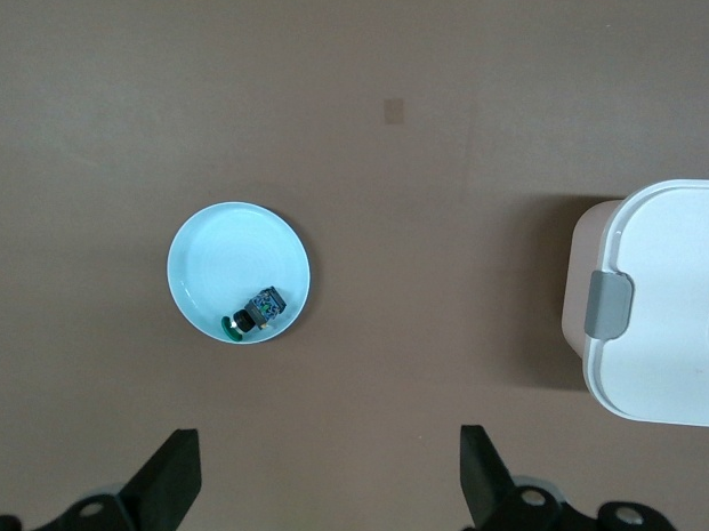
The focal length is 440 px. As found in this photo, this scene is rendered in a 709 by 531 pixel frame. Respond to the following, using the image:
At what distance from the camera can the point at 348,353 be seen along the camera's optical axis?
593mm

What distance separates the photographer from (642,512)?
0.305 ft

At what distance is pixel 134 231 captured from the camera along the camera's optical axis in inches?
22.99

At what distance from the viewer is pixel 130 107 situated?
1.828 feet

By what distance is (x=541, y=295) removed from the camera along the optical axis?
1.843ft

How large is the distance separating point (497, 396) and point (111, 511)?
21.99 inches

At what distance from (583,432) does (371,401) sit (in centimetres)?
29.1

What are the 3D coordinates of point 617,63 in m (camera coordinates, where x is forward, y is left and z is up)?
(0.510, -0.307, 0.237)

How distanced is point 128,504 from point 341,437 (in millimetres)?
535

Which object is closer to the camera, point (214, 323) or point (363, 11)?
point (363, 11)

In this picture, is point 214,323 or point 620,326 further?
point 214,323

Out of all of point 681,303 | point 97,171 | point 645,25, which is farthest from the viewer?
point 97,171

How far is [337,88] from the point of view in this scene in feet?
1.76

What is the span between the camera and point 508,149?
534 millimetres

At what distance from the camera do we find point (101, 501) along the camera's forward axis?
10.6 cm

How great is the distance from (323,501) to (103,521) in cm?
60.6

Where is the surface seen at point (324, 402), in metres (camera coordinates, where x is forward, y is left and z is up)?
(0.607, 0.041, -0.188)

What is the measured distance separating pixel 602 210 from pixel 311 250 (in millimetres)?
339

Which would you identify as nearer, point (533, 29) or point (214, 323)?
point (533, 29)

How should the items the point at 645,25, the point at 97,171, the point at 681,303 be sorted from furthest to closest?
the point at 97,171 → the point at 645,25 → the point at 681,303

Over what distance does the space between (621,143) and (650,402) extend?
11.86 inches

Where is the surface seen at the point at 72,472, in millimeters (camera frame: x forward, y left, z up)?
(652, 417, -306)

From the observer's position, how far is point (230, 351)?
604 mm
